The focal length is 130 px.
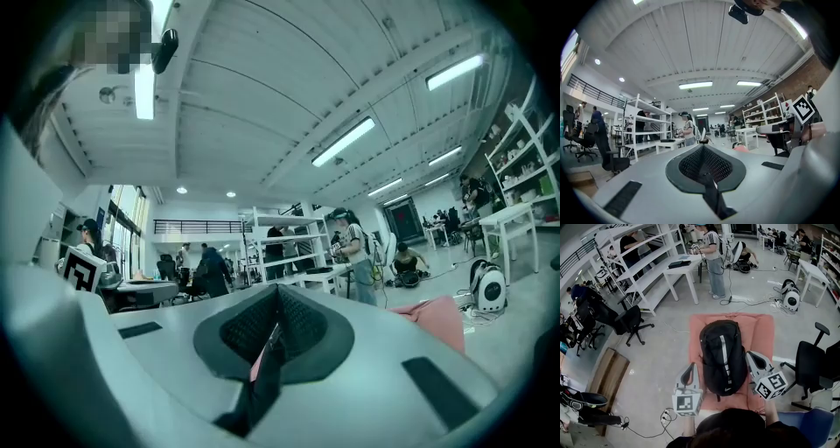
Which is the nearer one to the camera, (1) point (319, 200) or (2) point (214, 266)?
(2) point (214, 266)

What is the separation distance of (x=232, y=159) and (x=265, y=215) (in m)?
1.239

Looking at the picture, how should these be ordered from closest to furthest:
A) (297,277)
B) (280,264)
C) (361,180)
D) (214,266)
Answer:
(214,266)
(297,277)
(280,264)
(361,180)

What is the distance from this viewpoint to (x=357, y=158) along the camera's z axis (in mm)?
2760

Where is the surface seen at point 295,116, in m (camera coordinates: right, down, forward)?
(0.219, -1.550, 1.641)

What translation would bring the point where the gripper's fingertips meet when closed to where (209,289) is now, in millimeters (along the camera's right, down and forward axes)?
(-1009, 912, 1540)

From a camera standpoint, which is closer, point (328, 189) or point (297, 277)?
point (297, 277)

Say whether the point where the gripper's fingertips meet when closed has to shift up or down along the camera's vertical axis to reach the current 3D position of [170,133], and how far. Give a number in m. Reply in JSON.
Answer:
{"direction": "up", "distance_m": 1.202}

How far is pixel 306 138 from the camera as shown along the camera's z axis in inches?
79.88

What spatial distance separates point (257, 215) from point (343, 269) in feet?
5.310

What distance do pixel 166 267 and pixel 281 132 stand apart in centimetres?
388.0

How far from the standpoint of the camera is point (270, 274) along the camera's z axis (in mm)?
3164

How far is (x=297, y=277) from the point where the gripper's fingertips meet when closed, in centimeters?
262.5

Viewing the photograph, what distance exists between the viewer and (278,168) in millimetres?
2703

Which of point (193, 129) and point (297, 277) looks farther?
point (297, 277)

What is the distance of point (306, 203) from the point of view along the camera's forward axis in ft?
13.268

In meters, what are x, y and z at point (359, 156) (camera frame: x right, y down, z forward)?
(1.858, -1.555, 2.665)

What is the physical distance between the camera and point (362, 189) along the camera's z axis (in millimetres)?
4481

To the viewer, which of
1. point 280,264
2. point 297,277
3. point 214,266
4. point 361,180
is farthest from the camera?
point 361,180

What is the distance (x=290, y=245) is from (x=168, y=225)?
7.598m

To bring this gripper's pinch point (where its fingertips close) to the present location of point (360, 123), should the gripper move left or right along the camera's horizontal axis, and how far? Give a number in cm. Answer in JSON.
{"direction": "right", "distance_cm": 114.1}

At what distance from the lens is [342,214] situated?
1637 mm

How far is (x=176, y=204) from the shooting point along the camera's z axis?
6851 millimetres

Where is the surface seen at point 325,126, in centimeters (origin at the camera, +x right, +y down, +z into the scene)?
(70.4, -148.0, 172.7)

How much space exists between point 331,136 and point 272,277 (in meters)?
3.325

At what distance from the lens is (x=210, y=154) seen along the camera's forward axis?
2017 millimetres

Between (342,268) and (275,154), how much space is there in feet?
7.564
